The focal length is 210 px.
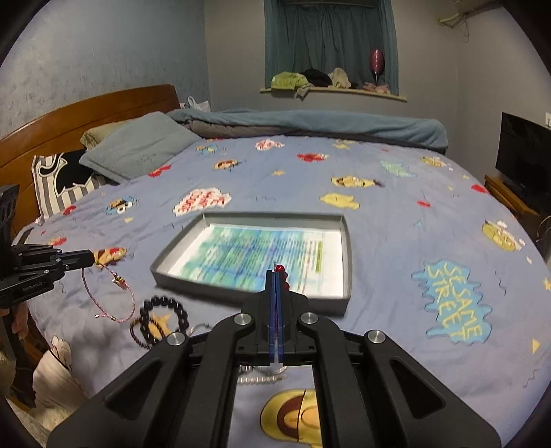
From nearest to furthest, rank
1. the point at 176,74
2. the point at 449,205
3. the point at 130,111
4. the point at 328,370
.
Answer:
the point at 328,370
the point at 449,205
the point at 130,111
the point at 176,74

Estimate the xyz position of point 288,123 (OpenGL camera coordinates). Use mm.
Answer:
(92, 595, -1133)

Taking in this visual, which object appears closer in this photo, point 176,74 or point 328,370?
point 328,370

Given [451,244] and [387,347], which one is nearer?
[387,347]

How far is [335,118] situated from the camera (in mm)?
1074

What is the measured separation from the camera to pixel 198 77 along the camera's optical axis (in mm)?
1846

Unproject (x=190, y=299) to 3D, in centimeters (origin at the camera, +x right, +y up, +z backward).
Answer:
(-11.9, -10.7, -28.1)

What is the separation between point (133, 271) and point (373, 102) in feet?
7.95

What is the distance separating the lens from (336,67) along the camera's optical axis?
2.07 metres

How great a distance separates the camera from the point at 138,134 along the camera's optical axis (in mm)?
926

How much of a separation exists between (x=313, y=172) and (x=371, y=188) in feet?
0.66

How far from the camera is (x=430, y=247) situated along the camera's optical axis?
312 mm

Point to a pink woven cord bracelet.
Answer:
(110, 296)

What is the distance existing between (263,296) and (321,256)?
0.25 meters

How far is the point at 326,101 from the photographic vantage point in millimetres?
1943

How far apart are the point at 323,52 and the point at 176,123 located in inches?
85.88

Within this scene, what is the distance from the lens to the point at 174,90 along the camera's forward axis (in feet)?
4.95

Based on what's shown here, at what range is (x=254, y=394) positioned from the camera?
0.17 m
